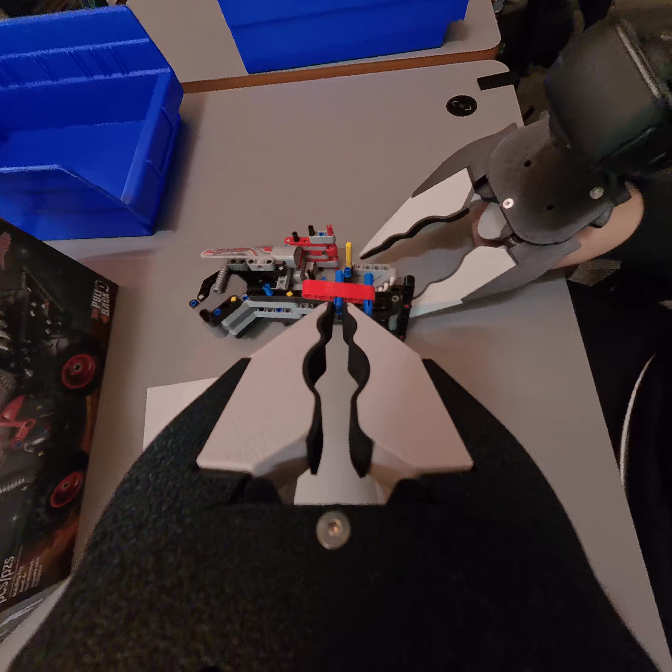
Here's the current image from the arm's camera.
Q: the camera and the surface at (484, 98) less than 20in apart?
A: Yes.
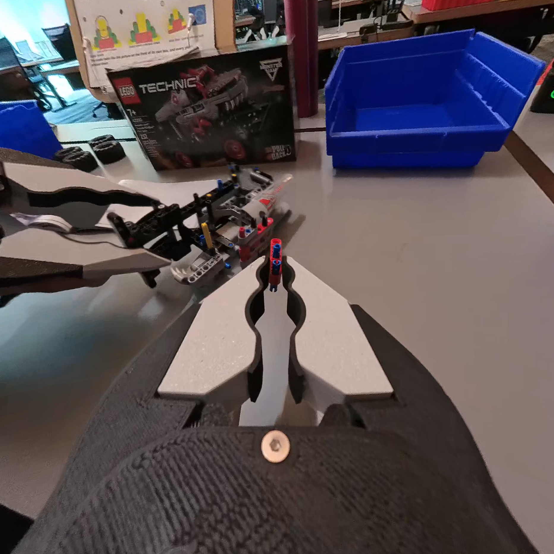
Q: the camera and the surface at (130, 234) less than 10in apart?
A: Yes.
